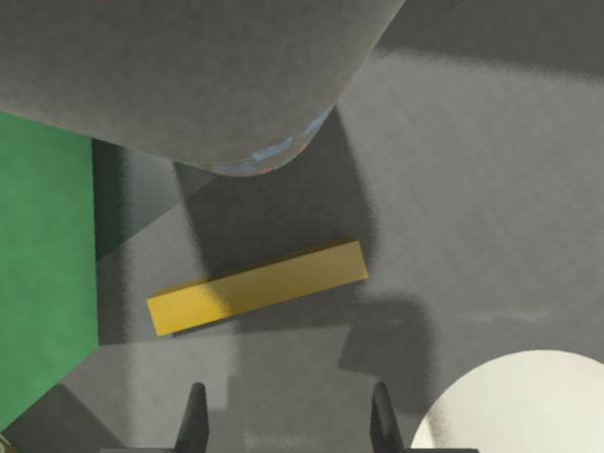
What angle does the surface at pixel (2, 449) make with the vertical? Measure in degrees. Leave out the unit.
0
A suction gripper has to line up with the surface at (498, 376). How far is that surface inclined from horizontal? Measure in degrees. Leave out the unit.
89
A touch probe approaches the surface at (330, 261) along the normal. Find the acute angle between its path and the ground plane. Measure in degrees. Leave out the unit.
90
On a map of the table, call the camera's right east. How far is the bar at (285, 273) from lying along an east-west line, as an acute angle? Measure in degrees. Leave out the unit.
15
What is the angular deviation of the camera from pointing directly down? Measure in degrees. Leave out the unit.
6
